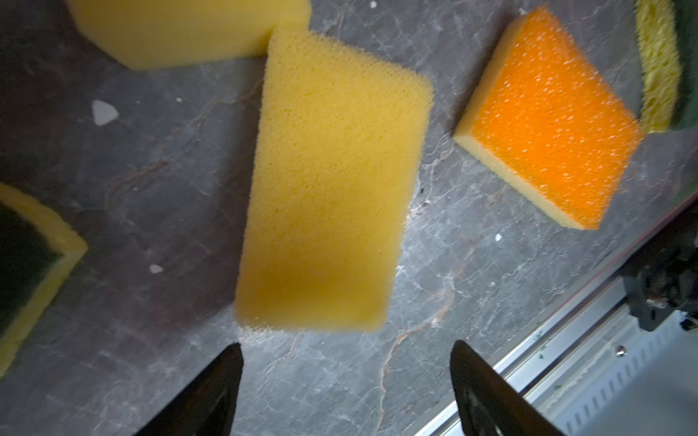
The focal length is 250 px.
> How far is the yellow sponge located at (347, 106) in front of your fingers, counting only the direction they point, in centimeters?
4 cm
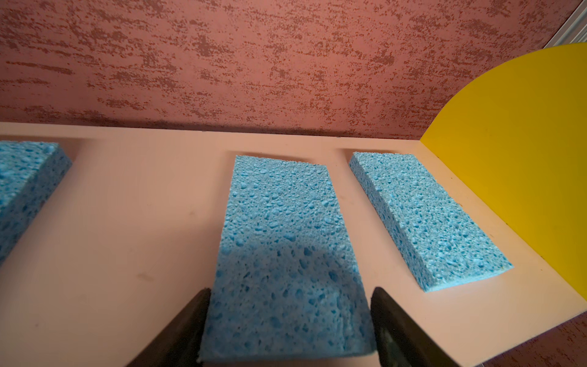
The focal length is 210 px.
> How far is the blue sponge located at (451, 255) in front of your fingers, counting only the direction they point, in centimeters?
4 cm
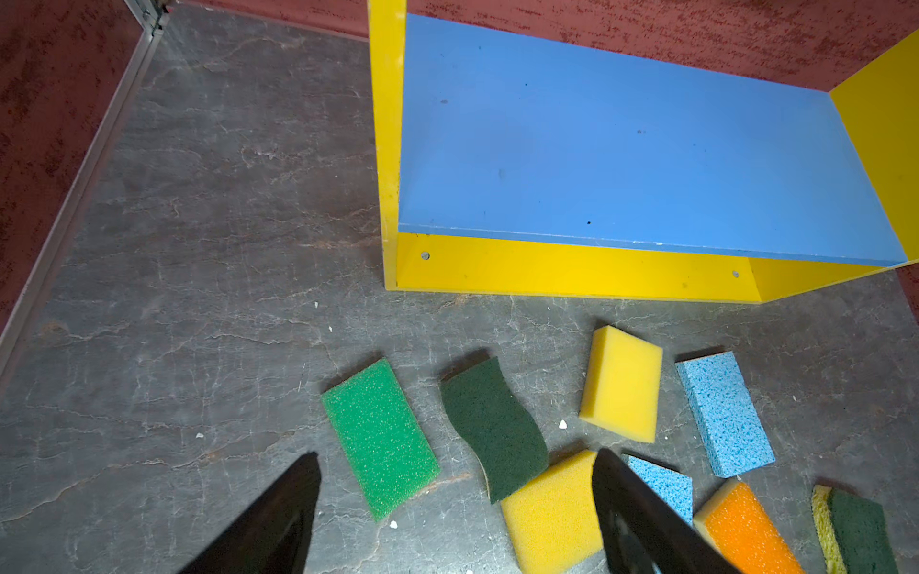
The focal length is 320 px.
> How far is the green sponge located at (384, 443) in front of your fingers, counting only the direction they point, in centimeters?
14 cm
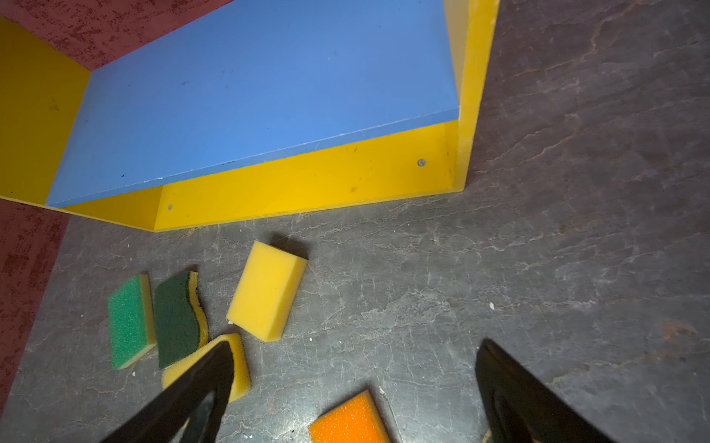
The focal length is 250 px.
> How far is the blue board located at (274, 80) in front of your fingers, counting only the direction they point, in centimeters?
19 cm
